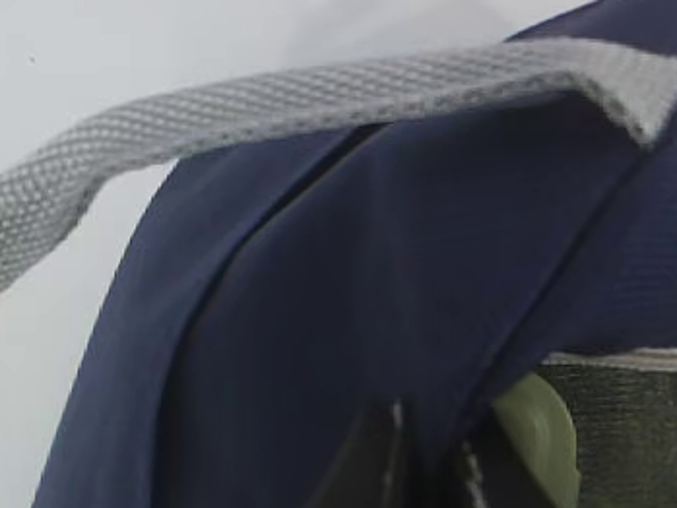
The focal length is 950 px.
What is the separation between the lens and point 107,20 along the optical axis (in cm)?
39.1

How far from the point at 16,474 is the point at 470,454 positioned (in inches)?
9.73

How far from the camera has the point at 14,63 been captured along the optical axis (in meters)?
0.375

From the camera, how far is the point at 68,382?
0.329m

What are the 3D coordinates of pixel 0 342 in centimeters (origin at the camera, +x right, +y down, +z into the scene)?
(-11.0, 2.9, 32.5)

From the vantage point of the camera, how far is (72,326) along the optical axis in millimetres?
335

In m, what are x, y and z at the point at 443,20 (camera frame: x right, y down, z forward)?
(0.048, -0.108, 0.434)

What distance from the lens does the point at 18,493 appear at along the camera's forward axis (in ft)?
1.032

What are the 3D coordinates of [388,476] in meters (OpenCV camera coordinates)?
(0.005, 0.022, 0.096)

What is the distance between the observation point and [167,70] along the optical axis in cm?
39.0

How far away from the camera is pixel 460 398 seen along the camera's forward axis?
0.112 meters

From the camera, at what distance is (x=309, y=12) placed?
417 mm

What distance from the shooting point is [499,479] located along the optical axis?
0.312ft
